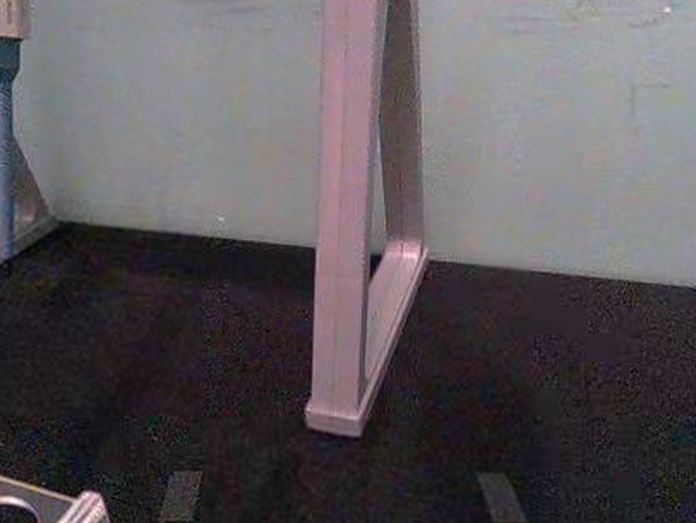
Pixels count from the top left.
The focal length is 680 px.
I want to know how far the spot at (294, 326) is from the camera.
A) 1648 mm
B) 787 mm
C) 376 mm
C) 376 mm

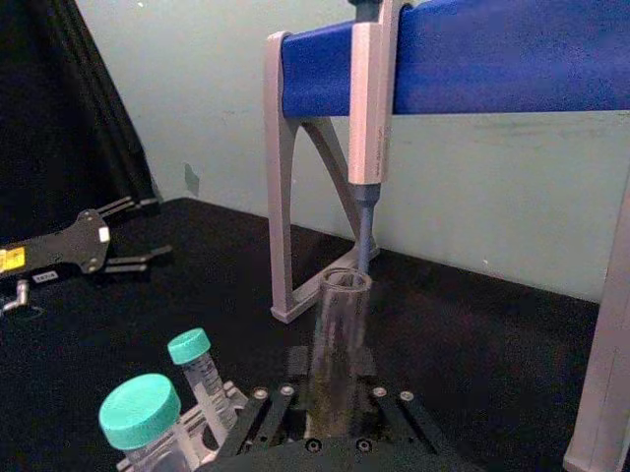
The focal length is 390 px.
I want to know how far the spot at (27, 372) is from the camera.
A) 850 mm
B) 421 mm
B) 421 mm

